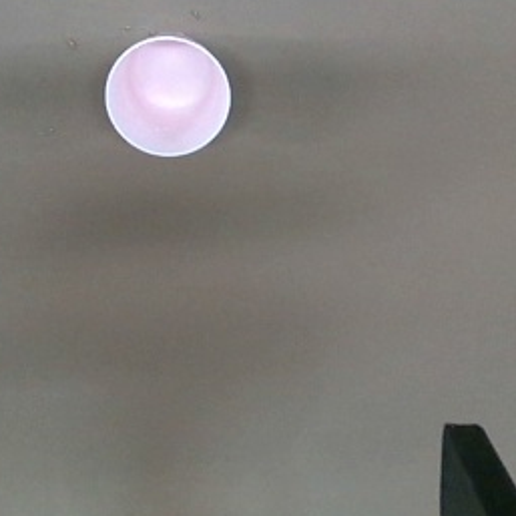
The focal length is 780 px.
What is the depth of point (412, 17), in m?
0.560
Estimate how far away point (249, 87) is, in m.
0.564
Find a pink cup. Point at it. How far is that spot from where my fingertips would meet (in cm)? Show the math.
Where the fingertips would meet: pixel (216, 441), depth: about 16.4 cm
Pink cup: pixel (167, 87), depth: about 55.2 cm
Ahead = object depth - fingertip depth = 55.2 - 16.4 = 38.8 cm
Right of the fingertips: about -5.9 cm
Down from the fingertips: about -10.5 cm
Straight-line distance = sqrt(ahead^2 + right^2 + down^2) = sqrt(38.8^2 + (-5.9)^2 + (-10.5)^2) = 40.6 cm
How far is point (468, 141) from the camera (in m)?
0.592
